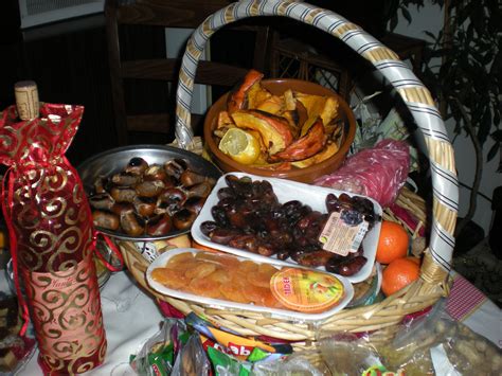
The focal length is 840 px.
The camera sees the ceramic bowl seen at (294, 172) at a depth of 120.1 centimetres.
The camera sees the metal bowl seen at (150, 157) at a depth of 125.4 centimetres.
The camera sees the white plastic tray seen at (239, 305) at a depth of 99.9 centimetres.
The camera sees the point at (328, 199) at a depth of 114.5 centimetres.
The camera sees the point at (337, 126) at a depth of 126.4 centimetres.
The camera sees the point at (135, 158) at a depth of 121.8 centimetres.
